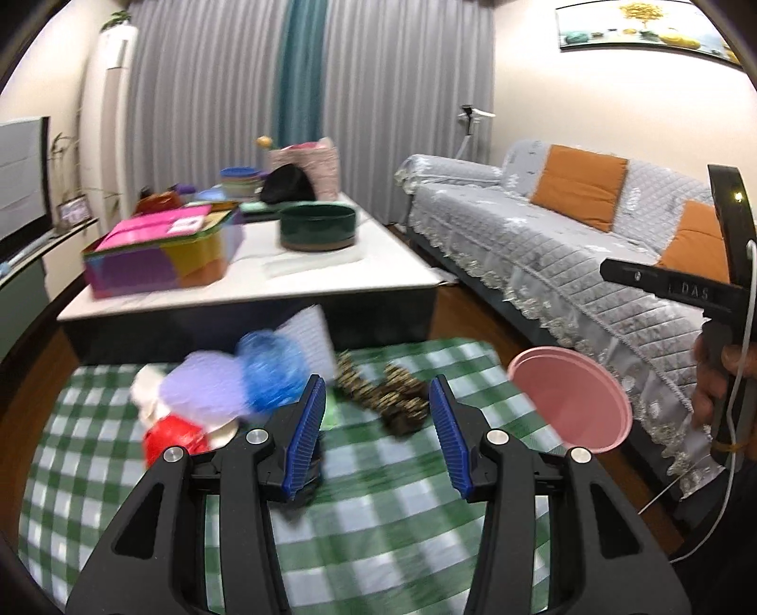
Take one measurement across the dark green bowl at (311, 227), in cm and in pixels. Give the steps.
Physical span: about 12.7 cm
Edge pixels: (280, 226), (356, 226)
Span in the image = 356 - 280 = 76 px
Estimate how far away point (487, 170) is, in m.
1.74
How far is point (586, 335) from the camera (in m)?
0.65
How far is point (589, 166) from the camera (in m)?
1.02
